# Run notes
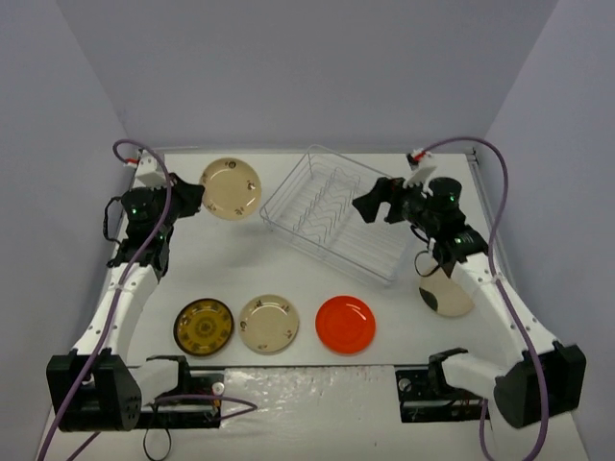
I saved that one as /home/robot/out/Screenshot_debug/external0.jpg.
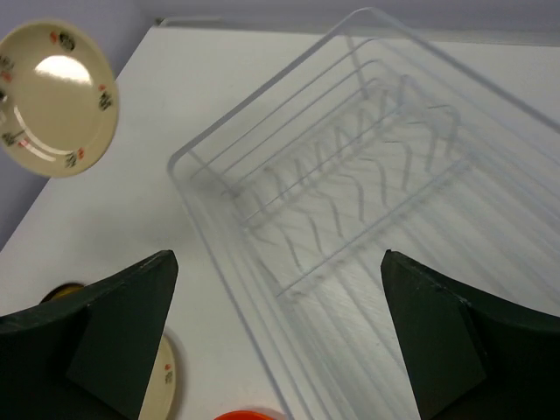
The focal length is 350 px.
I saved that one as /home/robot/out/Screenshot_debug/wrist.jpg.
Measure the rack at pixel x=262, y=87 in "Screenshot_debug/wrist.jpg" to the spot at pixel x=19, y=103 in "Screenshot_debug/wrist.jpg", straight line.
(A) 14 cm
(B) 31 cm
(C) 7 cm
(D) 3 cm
B

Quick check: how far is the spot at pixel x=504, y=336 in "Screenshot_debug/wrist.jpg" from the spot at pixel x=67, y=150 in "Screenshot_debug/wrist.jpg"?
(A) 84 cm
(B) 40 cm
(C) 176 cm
B

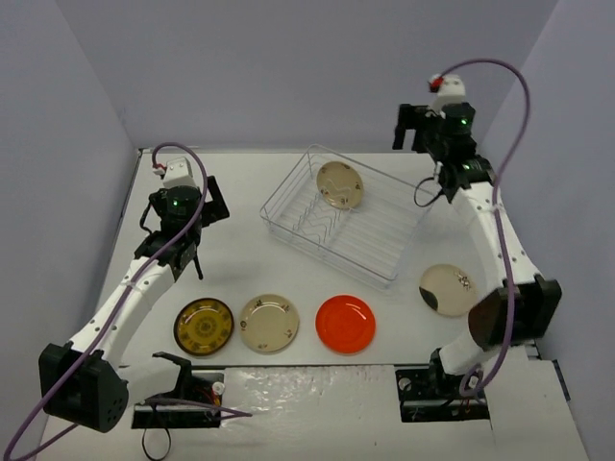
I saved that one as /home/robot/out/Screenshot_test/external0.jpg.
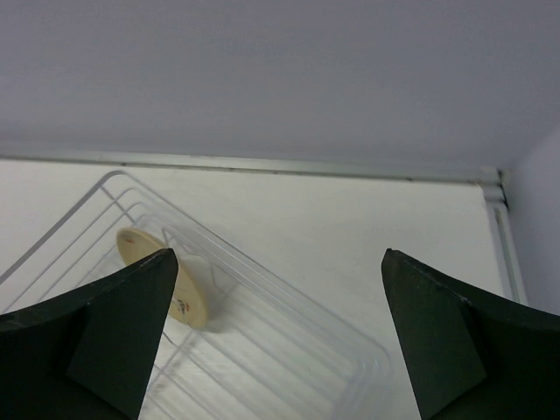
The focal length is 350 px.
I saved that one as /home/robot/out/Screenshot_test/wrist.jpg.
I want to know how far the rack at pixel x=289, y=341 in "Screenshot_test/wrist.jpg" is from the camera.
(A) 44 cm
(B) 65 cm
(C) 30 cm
A

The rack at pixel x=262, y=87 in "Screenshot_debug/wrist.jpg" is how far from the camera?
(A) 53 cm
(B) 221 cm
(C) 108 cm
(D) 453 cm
A

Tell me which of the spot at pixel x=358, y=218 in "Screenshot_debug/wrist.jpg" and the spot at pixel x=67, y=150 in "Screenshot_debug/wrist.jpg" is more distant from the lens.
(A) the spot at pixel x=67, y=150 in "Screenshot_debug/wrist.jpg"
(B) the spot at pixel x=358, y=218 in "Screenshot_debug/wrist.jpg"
B

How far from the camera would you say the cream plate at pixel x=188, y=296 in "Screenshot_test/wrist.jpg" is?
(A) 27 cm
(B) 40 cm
B

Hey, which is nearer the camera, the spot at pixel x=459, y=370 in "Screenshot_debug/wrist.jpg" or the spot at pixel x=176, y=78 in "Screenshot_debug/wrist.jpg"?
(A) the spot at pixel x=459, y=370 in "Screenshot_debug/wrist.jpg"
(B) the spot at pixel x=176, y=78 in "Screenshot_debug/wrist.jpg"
A

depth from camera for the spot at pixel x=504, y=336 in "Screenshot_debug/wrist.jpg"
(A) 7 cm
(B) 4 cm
A

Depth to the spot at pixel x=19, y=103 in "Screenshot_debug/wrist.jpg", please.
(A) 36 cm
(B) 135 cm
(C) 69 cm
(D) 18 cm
A

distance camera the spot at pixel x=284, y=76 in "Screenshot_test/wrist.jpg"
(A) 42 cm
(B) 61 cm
A

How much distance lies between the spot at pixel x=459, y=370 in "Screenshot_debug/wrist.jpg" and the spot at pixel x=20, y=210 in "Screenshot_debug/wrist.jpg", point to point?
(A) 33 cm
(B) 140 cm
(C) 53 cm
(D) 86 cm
D

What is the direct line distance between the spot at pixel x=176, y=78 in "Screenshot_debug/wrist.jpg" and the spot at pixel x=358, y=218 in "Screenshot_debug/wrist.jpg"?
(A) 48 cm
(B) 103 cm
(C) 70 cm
A

